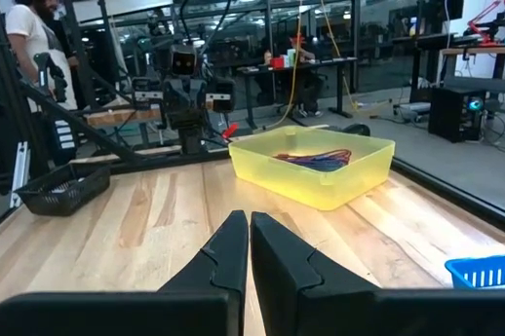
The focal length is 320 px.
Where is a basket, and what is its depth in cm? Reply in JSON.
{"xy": [55, 195], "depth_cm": 54.6}
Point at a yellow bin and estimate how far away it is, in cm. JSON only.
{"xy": [324, 189], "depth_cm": 46.4}
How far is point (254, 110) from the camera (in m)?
4.79
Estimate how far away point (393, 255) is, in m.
0.36
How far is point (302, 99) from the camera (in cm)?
462.6
